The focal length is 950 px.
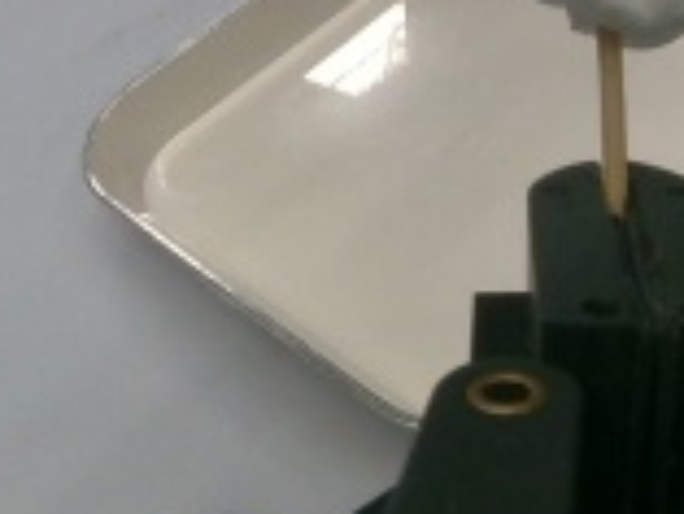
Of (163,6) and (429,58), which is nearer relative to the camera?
(429,58)

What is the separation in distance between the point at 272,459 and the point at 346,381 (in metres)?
0.025

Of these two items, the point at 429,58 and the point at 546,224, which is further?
the point at 429,58

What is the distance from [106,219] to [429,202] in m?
0.084

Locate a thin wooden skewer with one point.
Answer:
[607, 98]

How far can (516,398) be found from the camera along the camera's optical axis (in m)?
0.075

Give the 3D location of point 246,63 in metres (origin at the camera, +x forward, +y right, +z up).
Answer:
(0.272, -0.026, 0.055)

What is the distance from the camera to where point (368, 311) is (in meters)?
0.215

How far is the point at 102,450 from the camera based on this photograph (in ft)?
0.697

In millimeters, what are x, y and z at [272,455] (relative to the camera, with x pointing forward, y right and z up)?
(201, -13, -40)

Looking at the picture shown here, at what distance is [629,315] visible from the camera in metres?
0.080

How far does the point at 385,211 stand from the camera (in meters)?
0.233

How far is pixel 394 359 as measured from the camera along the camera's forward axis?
205mm

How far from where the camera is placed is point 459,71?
258 millimetres

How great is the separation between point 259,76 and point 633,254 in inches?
7.77

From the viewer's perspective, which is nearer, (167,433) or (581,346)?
(581,346)

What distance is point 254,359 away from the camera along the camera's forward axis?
21.7 cm

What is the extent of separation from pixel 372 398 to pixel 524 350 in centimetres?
10.0
